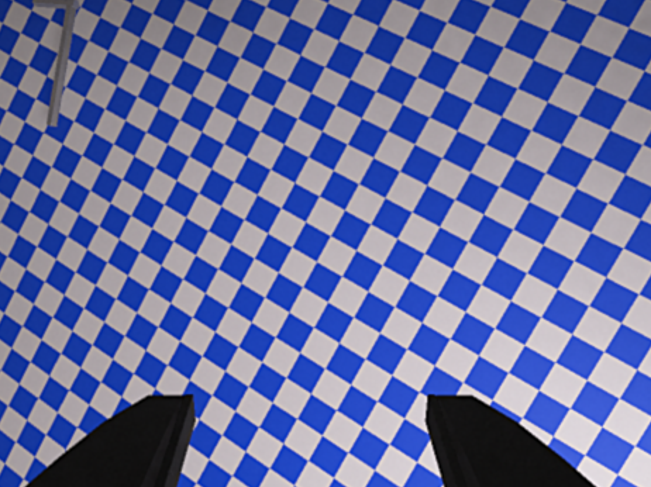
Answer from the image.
<question>Measured only along the gripper's pointing direction, how far away from the fingertips is the hex key located at x=62, y=51, in inches? Answer in a sentence.</question>
<answer>The hex key located at x=62, y=51 lies ahead of the gripper tips, along the gripper axis, by 10.2 inches.</answer>
<question>Quick one: gripper-relative move to the spot at x=469, y=41, all three components, in inches? Answer in a sentence.</question>
<answer>My fingers reach the spot at x=469, y=41 once I move 3.2 inches to the right, 2.2 inches up and 8.2 inches forward.</answer>
<question>in the cam frame, jaws up or down toward the hex key located at x=62, y=51
Answer in a sentence.</question>
<answer>In the camera picture, the jaws need to travel toward the hex key located at x=62, y=51 by going up.</answer>
<question>how far left or right do the fingers have to go to be in line with the hex key located at x=62, y=51
Report lengths in inches. Answer in a sentence.</question>
<answer>Seen from the wrist camera, the hex key located at x=62, y=51 is offset from the fingertips by 5.8 inches to the left.</answer>
<question>Estimate how far the spot at x=337, y=38 sits to the left or right of the gripper tips. Report lengths in inches. Answer in a sentence.</question>
<answer>The side offset from the fingertips to the spot at x=337, y=38 works out to 0.6 inches to the right.</answer>
<question>Tell me whether the jaws would still fall short of the spot at x=337, y=38 once pushed 20 inches along their axis.</question>
<answer>No.</answer>
<question>how far up or down should you move the gripper, in its own frame, to line up on the spot at x=337, y=38, in inches? Answer in a sentence.</question>
<answer>The up/down move of the end effector in its own frame that lines it up with the spot at x=337, y=38 is 2.2 inches up.</answer>
